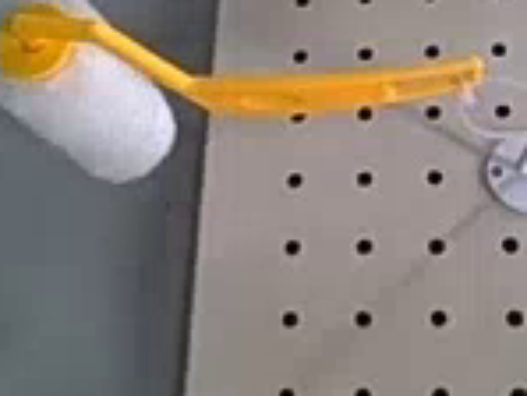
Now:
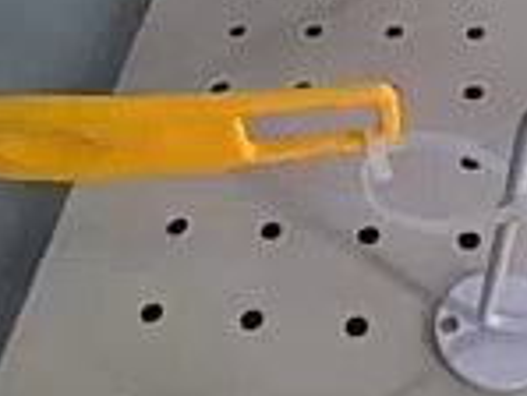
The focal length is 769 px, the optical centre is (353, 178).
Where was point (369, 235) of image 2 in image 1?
[434, 112]
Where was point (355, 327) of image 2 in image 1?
[434, 177]
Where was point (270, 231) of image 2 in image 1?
[364, 114]
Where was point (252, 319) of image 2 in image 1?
[365, 179]
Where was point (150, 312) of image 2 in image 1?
[293, 180]
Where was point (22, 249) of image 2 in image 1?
hidden
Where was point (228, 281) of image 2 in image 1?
[342, 154]
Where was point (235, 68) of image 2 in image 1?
out of view
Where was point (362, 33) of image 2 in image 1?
out of view
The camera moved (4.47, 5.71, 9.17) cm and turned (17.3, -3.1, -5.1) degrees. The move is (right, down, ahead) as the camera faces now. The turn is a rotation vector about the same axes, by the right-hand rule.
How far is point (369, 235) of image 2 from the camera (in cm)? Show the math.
Match in image 1: (434, 112)
Lens distortion: small
With the camera's turn undone = (434, 112) rotated by (-17.3, 3.1, 5.1) degrees = (474, 357)
Parallax in y = 357 − 235 = 122 px
Pixels from centre = 357 − 178 = 179 px
Depth = (focal length × move down − pixels from centre × move ahead) ÷ parallax = (769 × 5.71 − 179 × 9.17) ÷ 122 = (4390.99 − 1641.43) ÷ 122 = 2749.56 ÷ 122 = 22.5 cm
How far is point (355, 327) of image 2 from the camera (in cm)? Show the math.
Match in image 1: (434, 177)
Lens distortion: small
With the camera's turn undone = (434, 177) rotated by (-17.3, 3.1, 5.1) degrees = (471, 427)
Parallax in x = 471 − 355 = 116 px
Pixels from centre = 471 − 353 = 118 px
Depth = (focal length × move right − pixels from centre × move ahead) ÷ parallax = (769 × 4.47 − 118 × 9.17) ÷ 116 = (3437.43 − 1082.06) ÷ 116 = 2355.37 ÷ 116 = 20.3 cm
